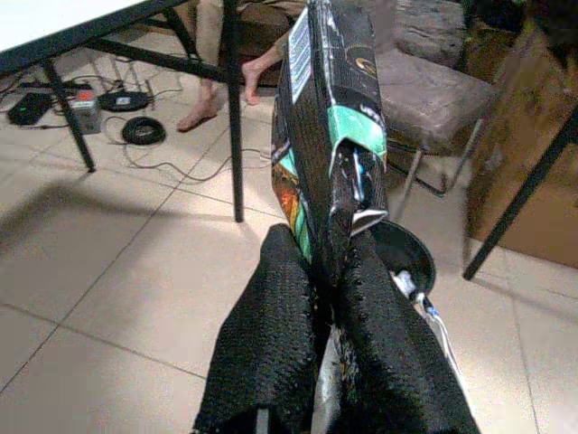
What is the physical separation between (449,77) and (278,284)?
1112 mm

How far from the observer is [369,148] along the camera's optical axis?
73 millimetres

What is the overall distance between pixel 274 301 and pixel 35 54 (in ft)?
1.282

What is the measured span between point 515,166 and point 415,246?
1.341ft

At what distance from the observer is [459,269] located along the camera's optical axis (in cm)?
104.3

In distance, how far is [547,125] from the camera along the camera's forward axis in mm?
854

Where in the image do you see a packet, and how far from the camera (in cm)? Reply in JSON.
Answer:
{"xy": [327, 127], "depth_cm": 7.4}

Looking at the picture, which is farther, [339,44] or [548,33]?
[548,33]

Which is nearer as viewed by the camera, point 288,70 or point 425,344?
point 425,344

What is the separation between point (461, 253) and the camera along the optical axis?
1088mm

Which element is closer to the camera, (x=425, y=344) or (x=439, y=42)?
(x=425, y=344)

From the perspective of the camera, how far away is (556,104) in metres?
0.833

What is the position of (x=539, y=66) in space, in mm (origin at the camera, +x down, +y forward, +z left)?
(-394, 992, -674)

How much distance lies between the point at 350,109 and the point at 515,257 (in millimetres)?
1219

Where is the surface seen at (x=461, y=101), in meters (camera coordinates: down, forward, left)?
(-0.277, 0.917, -0.430)

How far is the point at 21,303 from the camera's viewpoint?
877 millimetres

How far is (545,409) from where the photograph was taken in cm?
79.5

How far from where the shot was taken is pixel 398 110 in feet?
2.856
